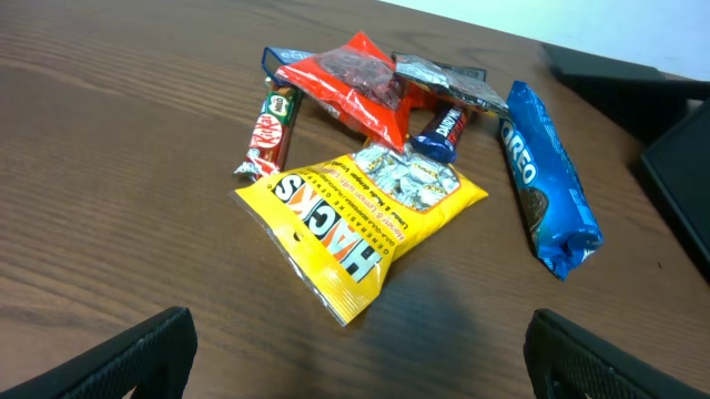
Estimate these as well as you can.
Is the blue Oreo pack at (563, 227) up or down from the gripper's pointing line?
down
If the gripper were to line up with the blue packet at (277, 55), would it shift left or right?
left
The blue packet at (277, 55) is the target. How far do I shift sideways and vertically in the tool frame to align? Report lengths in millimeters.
71 to the left; 47 up
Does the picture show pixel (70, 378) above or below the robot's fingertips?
below
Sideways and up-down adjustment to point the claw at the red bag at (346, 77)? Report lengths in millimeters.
9 to the left; 34 up
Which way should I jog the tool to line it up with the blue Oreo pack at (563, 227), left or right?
right
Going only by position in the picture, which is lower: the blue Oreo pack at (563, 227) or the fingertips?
the fingertips
